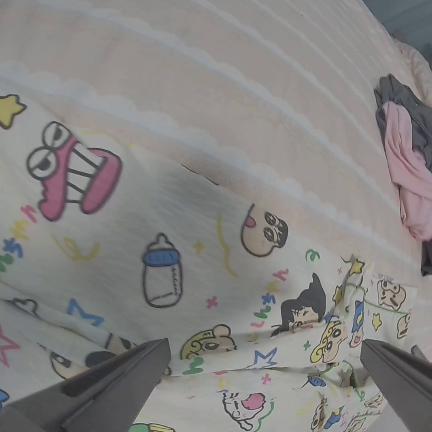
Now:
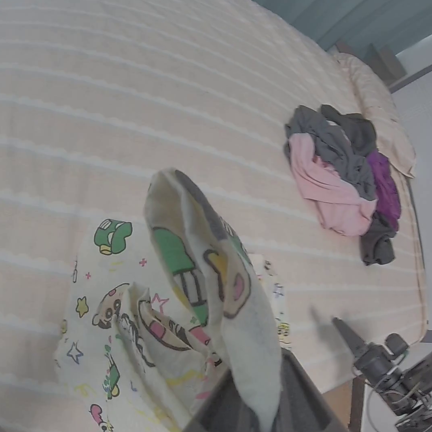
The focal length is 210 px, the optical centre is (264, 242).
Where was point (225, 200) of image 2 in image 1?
[328, 152]
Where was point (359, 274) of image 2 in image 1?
[417, 285]
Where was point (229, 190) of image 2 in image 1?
[332, 141]
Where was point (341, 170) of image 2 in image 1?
[428, 160]
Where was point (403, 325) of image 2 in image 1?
[429, 344]
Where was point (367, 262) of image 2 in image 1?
[424, 272]
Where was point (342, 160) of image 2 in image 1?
[431, 149]
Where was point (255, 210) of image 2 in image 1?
[355, 180]
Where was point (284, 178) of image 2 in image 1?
[377, 150]
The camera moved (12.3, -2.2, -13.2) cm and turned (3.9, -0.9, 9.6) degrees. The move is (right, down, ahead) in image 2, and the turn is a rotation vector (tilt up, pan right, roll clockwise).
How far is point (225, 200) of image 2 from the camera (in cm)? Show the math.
Same point in image 1: (328, 152)
Lens distortion: too large to triangulate
Depth by eye ≈ 35.2 cm
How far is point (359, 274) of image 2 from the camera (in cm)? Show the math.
Same point in image 1: (417, 285)
Lens distortion: too large to triangulate
Depth by eye ≈ 54.4 cm
